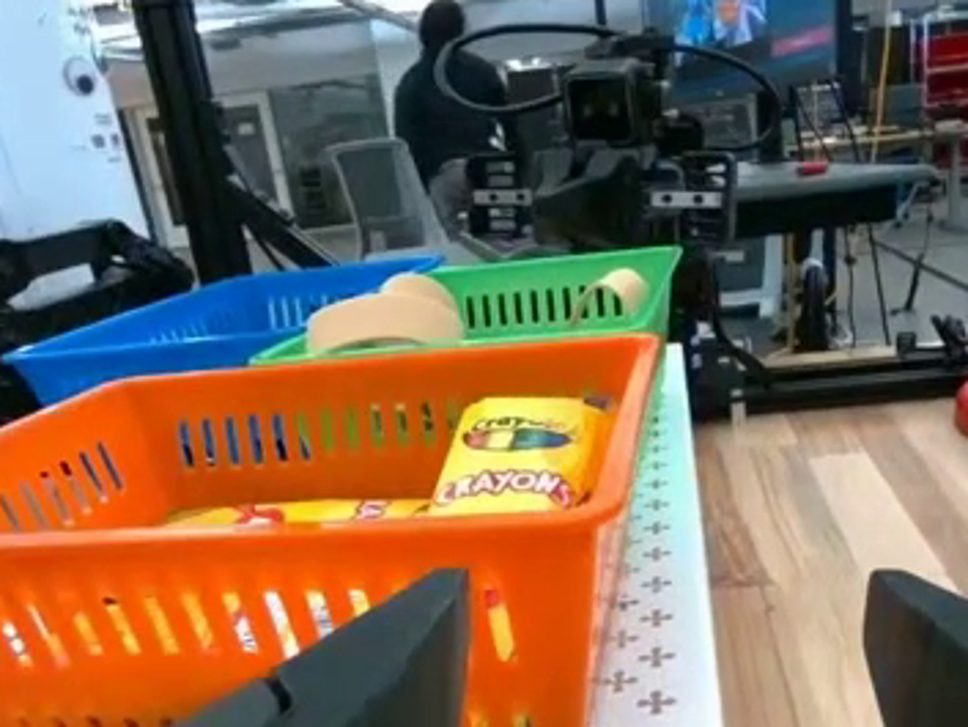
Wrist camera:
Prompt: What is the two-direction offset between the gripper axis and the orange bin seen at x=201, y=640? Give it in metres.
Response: left: 0.074 m / down: 0.025 m

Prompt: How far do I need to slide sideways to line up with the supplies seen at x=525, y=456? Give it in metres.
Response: left: 0.024 m

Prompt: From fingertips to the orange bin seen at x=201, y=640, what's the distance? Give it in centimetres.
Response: ~8.5 cm

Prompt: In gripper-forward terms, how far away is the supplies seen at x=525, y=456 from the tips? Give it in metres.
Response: ~0.092 m

